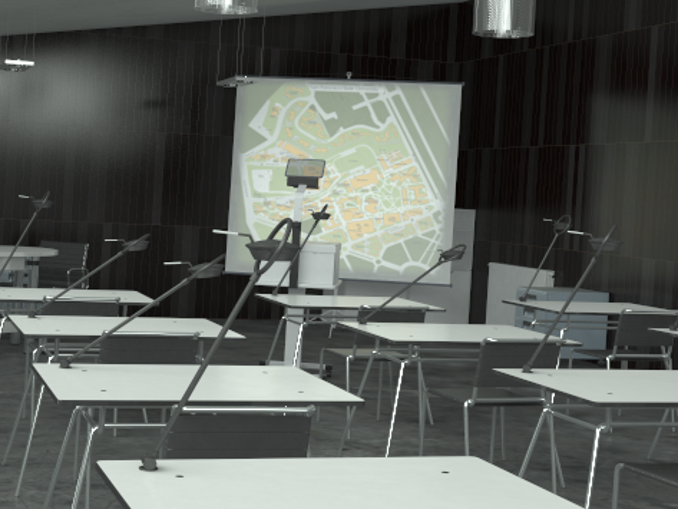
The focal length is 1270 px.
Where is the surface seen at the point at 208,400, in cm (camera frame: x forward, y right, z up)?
(358, -37, -41)

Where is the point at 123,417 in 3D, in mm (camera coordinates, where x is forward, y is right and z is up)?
(6777, -1152, -875)

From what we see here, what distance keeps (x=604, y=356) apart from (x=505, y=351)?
7.19ft

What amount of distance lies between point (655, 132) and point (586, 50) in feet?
4.15

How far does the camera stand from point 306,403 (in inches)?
145

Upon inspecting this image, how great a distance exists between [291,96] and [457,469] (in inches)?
344

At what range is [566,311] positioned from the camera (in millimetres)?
7308

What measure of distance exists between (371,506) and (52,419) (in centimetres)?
442

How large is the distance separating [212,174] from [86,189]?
1220 mm

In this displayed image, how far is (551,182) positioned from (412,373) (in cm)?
272

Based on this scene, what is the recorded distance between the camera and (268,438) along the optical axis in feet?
11.0

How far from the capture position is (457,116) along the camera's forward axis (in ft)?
37.0

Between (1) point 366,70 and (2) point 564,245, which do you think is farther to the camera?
(1) point 366,70

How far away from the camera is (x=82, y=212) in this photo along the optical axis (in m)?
11.6

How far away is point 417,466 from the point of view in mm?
2884

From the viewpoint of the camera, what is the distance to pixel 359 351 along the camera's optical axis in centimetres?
692

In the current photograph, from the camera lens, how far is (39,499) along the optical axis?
195 inches

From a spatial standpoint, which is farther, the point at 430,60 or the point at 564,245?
the point at 430,60

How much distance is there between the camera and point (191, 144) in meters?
12.0

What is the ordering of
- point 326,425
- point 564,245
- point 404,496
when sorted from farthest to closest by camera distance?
1. point 564,245
2. point 326,425
3. point 404,496

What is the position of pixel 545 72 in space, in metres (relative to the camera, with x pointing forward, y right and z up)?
(11.23, 1.80, 1.59)

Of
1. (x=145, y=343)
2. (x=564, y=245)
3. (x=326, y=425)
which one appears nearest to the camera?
(x=145, y=343)

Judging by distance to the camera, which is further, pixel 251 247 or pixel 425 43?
pixel 425 43
